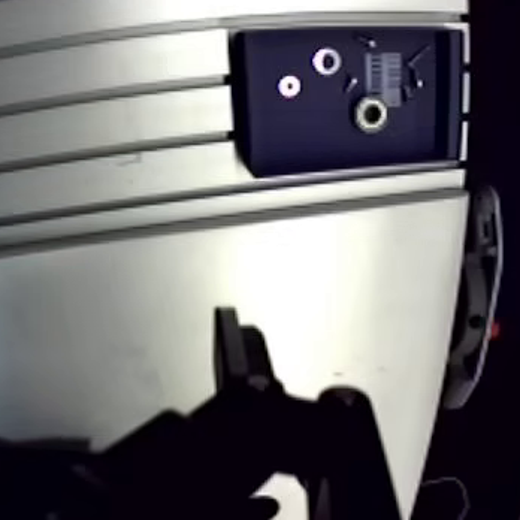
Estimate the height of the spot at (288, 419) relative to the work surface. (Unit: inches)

15.4 inches

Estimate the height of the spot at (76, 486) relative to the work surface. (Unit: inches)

16.6 inches

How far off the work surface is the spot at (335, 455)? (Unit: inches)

16.2 inches

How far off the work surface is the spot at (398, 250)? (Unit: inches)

0.0 inches

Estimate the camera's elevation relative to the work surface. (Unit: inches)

19.2 inches

